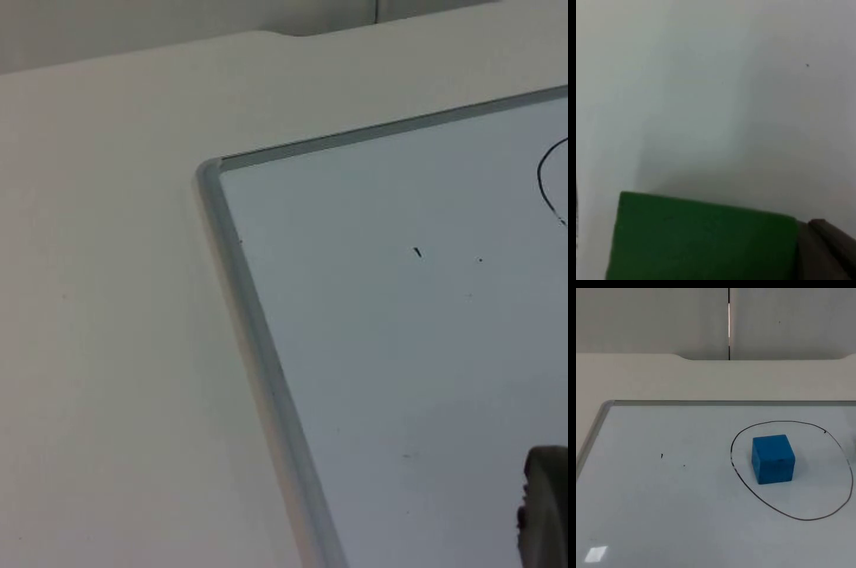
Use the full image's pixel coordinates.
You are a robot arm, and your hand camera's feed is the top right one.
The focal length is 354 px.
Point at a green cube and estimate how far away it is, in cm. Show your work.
Location: (699, 238)
Endpoints: (613, 235), (797, 247)
Size in the image = √((797 − 613)² + (247 − 235)²) = 184 px
Actual size ≈ 5.1 cm
Depth = focal length × actual size / size in the image = 354 × 5.1 / 184 = 9.8 cm
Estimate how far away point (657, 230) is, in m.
0.10
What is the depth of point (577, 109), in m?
0.16
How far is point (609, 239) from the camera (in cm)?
15.3
